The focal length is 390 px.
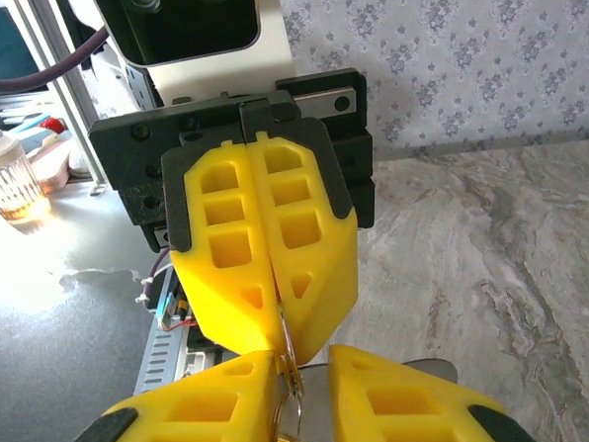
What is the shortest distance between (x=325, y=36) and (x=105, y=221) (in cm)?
46.3

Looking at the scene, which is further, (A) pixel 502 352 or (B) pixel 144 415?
(A) pixel 502 352

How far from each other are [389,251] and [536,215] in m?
0.228

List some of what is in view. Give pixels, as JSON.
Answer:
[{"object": "thin metal keyring", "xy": [287, 340]}]

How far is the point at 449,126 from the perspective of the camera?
727 mm

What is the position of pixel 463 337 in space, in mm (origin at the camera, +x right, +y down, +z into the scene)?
(182, 125, 410)

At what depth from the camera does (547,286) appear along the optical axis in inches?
17.76

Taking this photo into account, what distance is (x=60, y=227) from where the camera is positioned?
624mm

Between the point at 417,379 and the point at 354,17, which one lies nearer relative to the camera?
the point at 417,379

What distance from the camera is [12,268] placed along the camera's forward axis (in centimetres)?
55.9

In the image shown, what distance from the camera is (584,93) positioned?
70.4cm

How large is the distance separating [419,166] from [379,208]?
0.140 meters

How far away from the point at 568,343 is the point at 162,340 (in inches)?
17.25

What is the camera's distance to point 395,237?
21.24 inches

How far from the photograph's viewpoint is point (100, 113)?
67.5 cm

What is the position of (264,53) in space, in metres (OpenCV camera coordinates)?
(-0.011, -0.062, 0.143)

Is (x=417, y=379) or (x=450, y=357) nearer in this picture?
(x=417, y=379)

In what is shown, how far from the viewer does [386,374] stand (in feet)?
0.247
